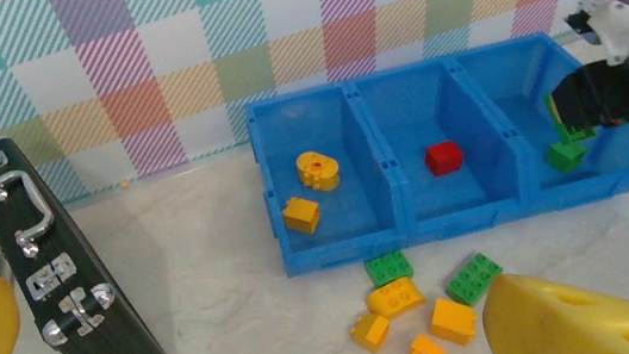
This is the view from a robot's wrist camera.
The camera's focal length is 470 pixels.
If the black case near (83, 315) were picked up and set down at the blue bin near (362, 224), it would have traveled across the image to the right.
The horizontal direction the black case near (83, 315) must move in the image to reach the green brick near (388, 267) is right.
Answer: to be horizontally centred in the photo, the green lego near (471, 284) moves left.
Sliding the black case near (83, 315) over to the blue bin near (362, 224) would move it in the image in this vertical direction: up.
The depth of the black case near (83, 315) relative to the blue bin near (362, 224), from the camera's perspective: closer.
Camera depth of the green brick near (388, 267) relative to the black case near (83, 315): farther.
Toward the green lego near (471, 284), the blue bin near (362, 224) must move in the image in this vertical direction: down.
